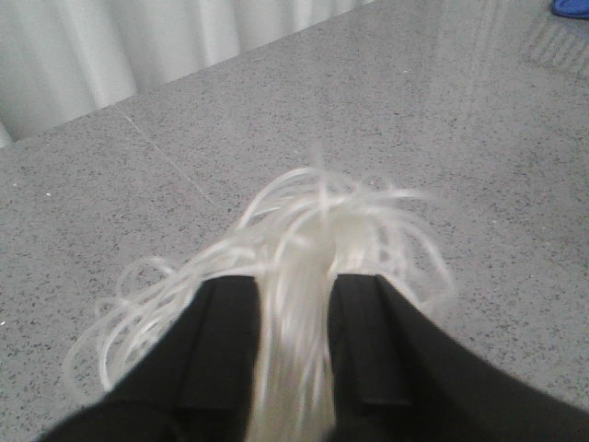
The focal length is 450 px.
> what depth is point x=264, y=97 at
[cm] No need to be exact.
47 centimetres
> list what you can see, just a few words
pale strands, dark gripper fingers, speckled grey surface, white folded material, bit of something blue
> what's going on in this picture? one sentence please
a dark two-fingered gripper is holding a bundle of thin, whitish, translucent strands over a speckled grey surface.
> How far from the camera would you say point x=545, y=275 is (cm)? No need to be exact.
30 centimetres
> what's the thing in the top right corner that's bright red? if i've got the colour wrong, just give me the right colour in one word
blue
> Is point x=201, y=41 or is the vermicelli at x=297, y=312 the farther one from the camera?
Point x=201, y=41
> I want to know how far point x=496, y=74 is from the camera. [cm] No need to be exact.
49 centimetres
